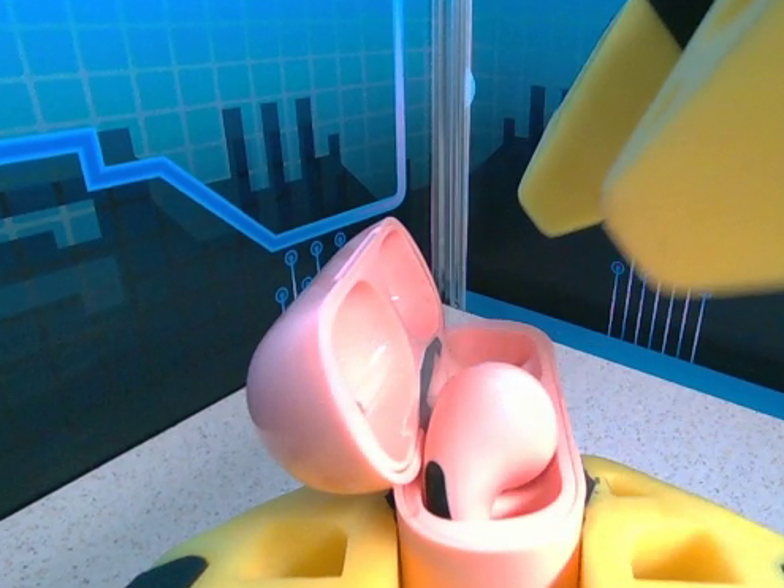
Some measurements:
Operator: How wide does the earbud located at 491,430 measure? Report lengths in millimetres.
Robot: ~15 mm
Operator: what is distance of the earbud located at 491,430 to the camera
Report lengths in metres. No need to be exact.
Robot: ~0.07 m
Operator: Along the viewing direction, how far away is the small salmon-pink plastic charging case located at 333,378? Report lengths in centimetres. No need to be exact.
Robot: ~6 cm
